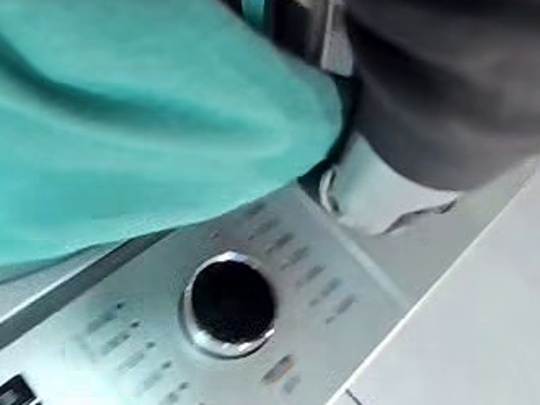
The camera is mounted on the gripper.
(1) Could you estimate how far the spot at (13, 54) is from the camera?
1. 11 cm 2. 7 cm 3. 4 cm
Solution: 2. 7 cm
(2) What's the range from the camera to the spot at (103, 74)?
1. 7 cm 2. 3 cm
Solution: 1. 7 cm
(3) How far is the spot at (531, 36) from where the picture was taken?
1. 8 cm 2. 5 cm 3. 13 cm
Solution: 2. 5 cm
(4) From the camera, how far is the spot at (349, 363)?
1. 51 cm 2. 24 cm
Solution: 2. 24 cm
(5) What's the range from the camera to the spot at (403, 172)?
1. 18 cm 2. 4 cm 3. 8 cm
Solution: 3. 8 cm
